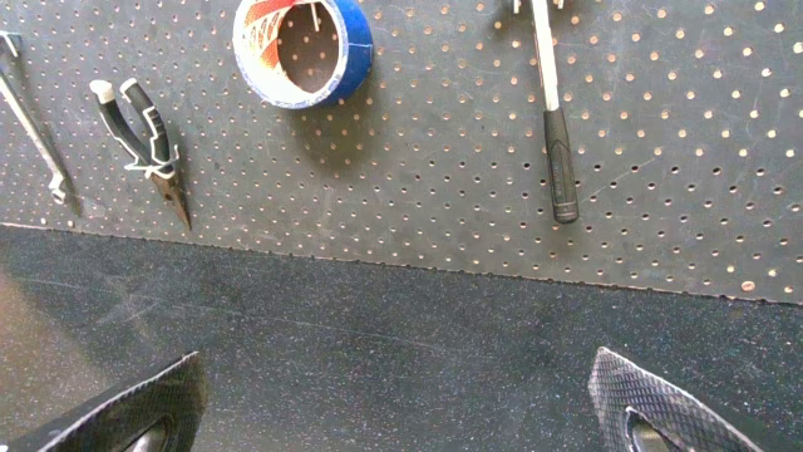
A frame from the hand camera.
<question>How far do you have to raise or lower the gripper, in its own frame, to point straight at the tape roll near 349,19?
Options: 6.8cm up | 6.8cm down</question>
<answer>6.8cm up</answer>
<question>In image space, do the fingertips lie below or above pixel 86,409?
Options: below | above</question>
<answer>above</answer>
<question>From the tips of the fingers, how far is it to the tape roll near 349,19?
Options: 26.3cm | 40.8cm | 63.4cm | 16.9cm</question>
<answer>26.3cm</answer>
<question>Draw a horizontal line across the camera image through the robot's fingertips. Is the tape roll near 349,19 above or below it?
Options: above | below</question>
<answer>above</answer>
